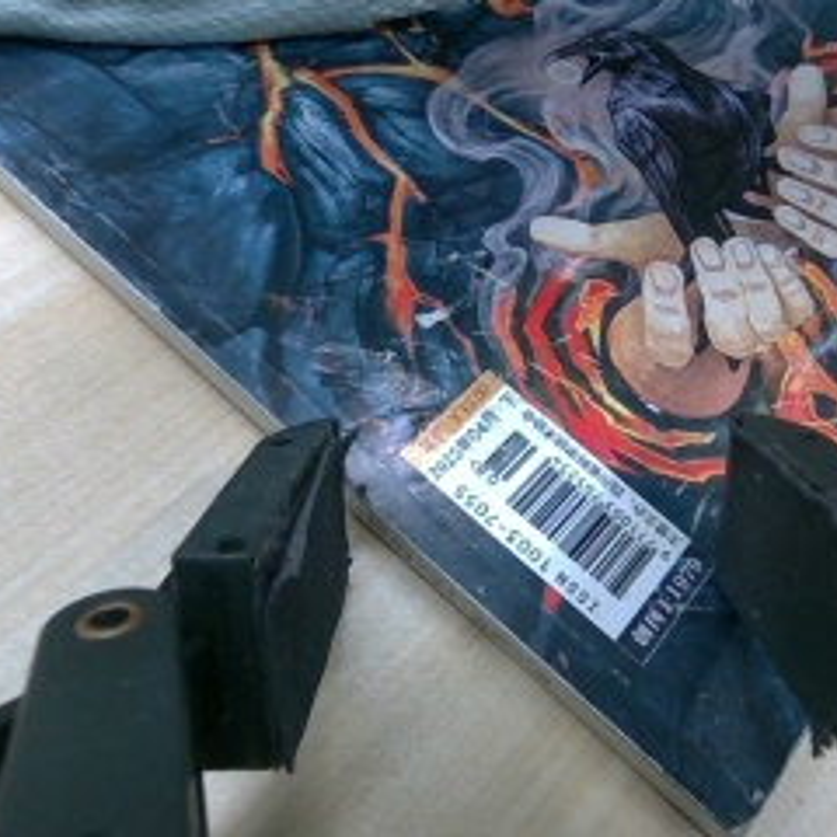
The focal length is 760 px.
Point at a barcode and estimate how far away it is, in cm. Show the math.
Location: (552, 503)
Opposite edges: (528, 481), (636, 574)
Apparent span = √((636 − 528)² + (574 − 481)²) = 143 px
Actual span ≈ 1.9 cm
Distance = focal length × actual span / apparent span = 760 × 1.9 / 143 = 10.1 cm
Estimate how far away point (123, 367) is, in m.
0.126
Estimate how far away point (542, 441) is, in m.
0.109
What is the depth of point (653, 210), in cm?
14.6
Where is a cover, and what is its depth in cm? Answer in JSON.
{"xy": [517, 231], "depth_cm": 13.5}
